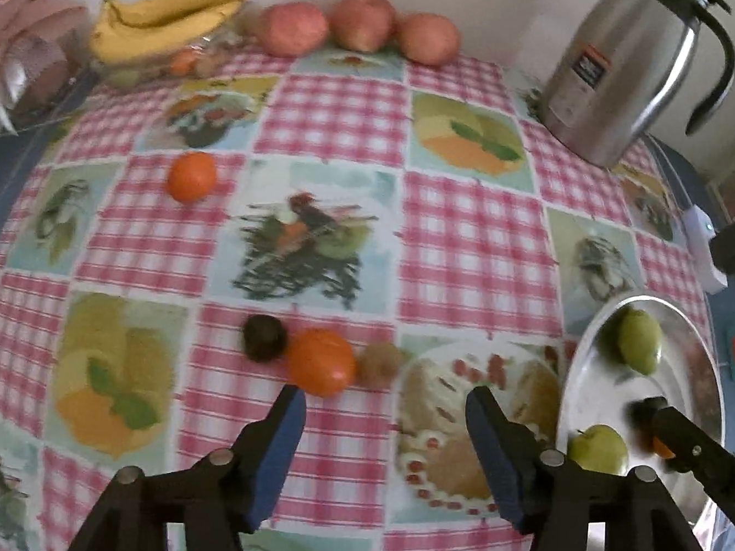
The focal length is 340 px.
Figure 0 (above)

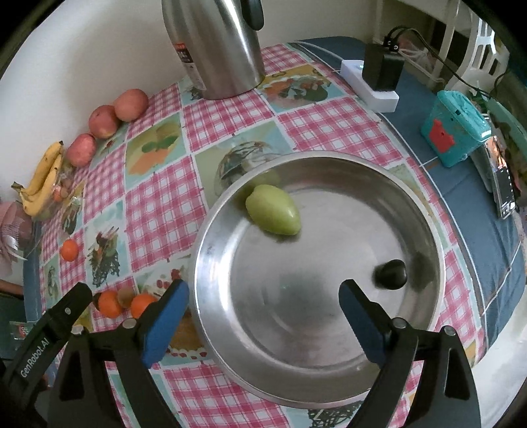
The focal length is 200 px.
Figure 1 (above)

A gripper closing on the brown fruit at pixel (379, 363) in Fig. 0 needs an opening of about 2.3 cm.
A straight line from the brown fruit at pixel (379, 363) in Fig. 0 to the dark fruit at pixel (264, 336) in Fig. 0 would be 6.1 cm long.
